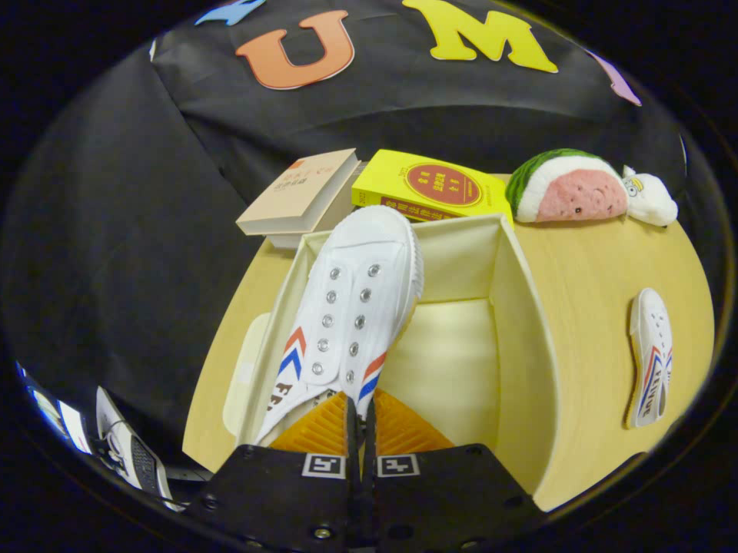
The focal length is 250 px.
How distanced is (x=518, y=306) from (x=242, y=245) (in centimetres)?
83.2

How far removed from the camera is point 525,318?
152mm

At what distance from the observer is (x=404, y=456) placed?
0.062 m

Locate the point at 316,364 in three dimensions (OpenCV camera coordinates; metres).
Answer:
(-0.031, 0.058, 0.133)

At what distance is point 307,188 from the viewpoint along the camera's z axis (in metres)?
0.391

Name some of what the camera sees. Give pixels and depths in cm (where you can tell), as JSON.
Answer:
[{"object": "white canvas shoe", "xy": [349, 316], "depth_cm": 13.8}, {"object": "yellow book", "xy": [433, 188], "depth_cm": 36.7}, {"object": "small white plush", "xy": [650, 198]}, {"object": "beige book", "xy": [299, 195], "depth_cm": 38.0}, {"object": "box lid", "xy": [242, 368], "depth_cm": 30.3}, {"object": "watermelon-slice plush", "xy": [564, 188], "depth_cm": 28.0}]

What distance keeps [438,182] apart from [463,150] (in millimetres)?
257

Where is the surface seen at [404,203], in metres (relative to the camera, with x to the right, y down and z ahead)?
(0.054, -0.125, 0.356)

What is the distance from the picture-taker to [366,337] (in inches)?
4.98

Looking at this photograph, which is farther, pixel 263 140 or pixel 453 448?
pixel 263 140

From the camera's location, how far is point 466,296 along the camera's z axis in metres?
0.282

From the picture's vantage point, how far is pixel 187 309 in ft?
2.003

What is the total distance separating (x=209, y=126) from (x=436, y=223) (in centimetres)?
78.6

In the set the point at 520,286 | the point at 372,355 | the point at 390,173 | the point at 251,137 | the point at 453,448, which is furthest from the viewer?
the point at 251,137

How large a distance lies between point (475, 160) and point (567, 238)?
0.338 meters

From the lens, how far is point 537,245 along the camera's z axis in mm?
339

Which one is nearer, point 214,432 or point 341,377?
point 341,377

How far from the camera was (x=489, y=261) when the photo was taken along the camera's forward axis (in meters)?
0.218
